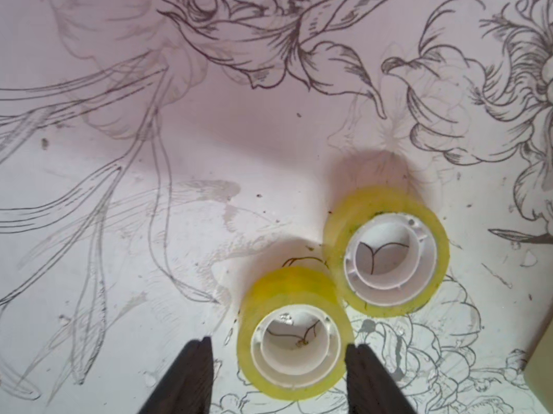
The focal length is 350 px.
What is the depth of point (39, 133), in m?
0.13
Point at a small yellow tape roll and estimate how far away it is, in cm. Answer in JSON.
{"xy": [294, 335], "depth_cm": 15.6}
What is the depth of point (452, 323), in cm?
15.9
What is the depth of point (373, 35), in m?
0.13
